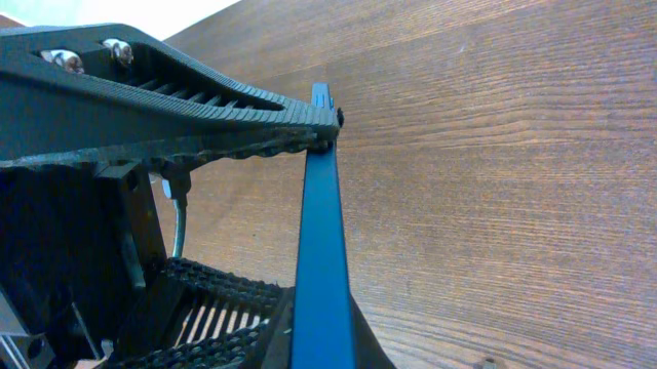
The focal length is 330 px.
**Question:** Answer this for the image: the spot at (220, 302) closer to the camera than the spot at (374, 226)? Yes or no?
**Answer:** Yes

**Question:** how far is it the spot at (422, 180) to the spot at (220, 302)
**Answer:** 183 millimetres

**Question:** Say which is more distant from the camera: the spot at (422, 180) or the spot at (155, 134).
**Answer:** The spot at (422, 180)

